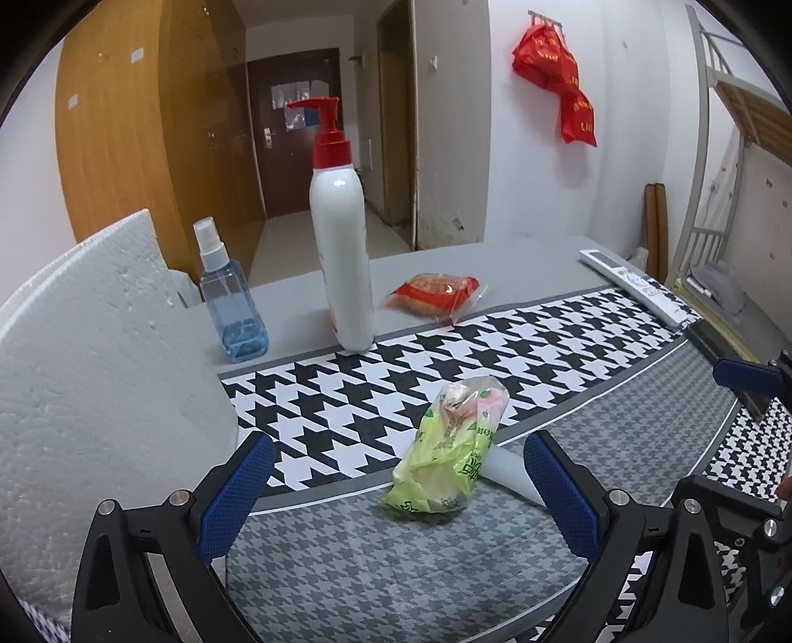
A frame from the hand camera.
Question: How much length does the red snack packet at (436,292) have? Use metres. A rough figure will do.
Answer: ~0.09m

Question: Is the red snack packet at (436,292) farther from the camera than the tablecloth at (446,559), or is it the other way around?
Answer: The red snack packet

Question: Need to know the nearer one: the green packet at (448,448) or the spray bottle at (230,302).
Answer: The green packet

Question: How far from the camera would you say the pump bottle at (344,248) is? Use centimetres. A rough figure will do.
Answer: ~19cm

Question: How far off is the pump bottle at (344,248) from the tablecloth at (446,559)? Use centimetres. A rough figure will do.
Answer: ~20cm

